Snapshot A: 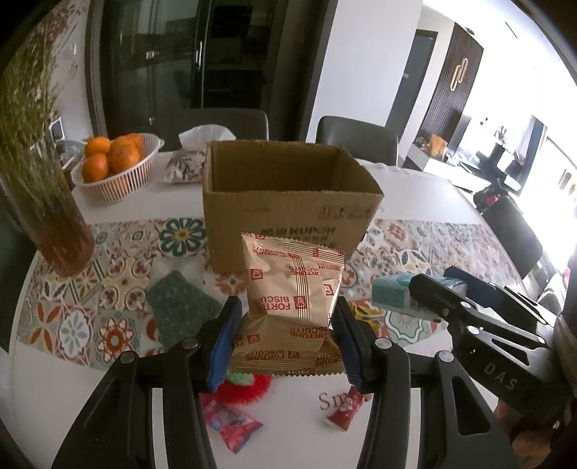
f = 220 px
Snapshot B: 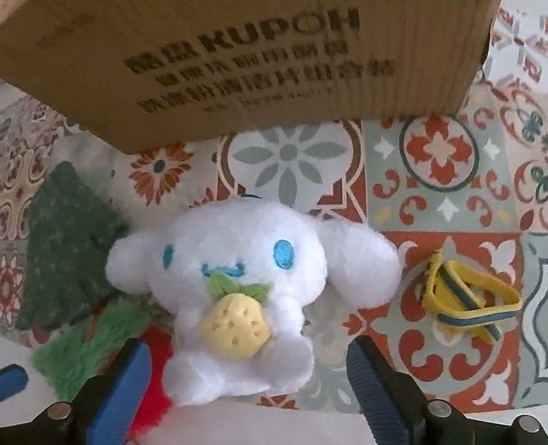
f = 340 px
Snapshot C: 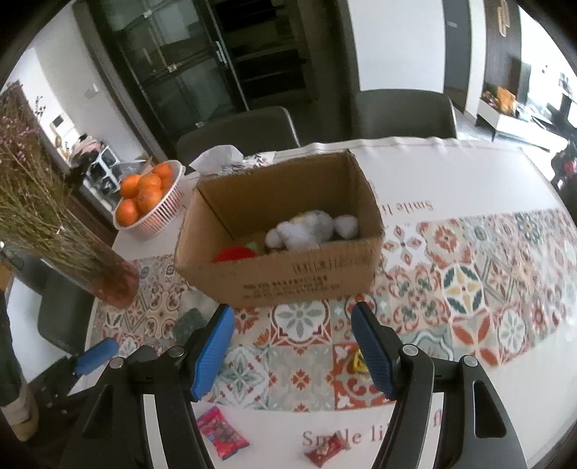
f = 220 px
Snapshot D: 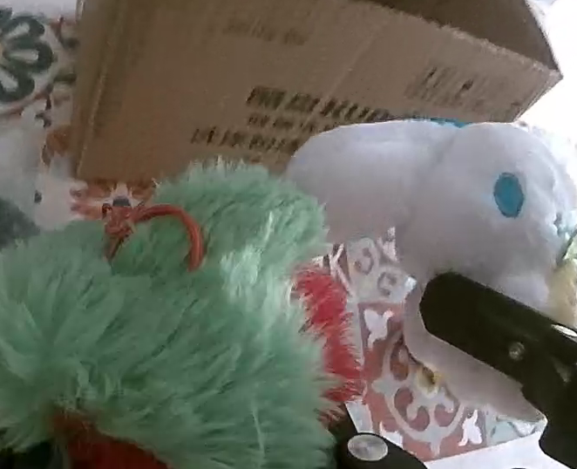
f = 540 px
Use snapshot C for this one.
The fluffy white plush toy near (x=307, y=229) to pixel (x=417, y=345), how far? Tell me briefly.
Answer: Around 234 mm.
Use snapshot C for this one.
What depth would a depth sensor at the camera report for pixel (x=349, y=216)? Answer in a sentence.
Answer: The depth is 325 mm.
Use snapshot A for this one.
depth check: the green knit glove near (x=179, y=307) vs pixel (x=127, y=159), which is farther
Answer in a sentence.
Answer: My answer is pixel (x=127, y=159).
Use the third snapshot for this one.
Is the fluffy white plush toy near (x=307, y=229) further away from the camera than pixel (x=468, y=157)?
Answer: No
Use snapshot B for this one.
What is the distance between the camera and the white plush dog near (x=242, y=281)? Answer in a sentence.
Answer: I'd say 129 mm.
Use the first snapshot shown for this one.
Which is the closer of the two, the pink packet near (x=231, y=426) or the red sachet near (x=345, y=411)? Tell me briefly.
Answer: Looks like the pink packet.
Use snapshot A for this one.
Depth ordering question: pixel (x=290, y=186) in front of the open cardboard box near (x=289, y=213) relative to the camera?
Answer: No
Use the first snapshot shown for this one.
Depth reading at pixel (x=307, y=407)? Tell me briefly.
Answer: Roughly 225 mm from the viewpoint.
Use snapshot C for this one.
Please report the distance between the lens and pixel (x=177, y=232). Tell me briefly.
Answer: Approximately 486 mm.
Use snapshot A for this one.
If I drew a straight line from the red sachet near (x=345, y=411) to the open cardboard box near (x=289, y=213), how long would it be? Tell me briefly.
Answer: Around 256 mm.
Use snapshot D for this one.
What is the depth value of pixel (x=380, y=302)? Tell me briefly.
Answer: Approximately 327 mm.
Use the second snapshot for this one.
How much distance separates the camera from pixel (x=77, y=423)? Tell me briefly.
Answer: About 62 mm from the camera.
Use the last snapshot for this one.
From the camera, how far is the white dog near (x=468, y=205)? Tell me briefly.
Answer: 142 mm from the camera.
